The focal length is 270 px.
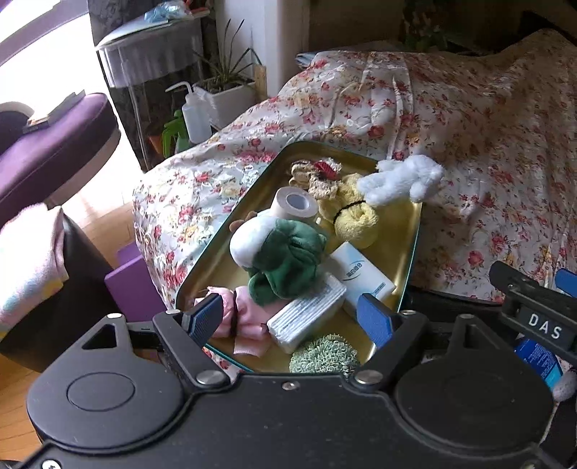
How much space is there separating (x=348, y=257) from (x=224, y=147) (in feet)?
0.854

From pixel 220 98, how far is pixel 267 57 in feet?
0.481

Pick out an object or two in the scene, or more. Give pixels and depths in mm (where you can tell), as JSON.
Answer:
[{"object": "purple stool", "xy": [54, 144]}, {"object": "squeeze bottle", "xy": [194, 115], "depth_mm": 575}, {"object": "green scrubber", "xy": [324, 355], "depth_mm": 200}, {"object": "yellow towel roll", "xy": [355, 220], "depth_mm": 277}, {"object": "gold metal tray", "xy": [409, 231], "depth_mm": 309}, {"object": "purple block", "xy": [133, 281], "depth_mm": 488}]

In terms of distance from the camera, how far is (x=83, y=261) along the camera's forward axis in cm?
42.6

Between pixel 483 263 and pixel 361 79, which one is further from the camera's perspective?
pixel 361 79

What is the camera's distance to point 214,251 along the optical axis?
11.32 inches

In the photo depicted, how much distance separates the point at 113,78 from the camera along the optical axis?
0.559 meters

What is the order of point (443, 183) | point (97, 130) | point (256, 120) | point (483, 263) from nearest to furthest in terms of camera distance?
point (483, 263) → point (443, 183) → point (256, 120) → point (97, 130)

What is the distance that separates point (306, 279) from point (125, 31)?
2.513 ft

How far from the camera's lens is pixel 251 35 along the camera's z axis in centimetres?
49.8

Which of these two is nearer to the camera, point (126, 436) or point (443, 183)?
point (126, 436)

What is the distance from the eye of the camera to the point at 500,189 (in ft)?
1.142

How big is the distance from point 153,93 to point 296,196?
90.7 cm

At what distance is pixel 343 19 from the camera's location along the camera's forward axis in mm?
445

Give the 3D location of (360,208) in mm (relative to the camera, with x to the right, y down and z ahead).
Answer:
(76, -29, 291)

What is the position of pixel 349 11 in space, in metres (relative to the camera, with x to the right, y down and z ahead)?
(0.131, -0.500, 0.435)

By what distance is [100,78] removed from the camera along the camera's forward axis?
67.8 centimetres

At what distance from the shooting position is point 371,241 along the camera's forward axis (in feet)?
0.950
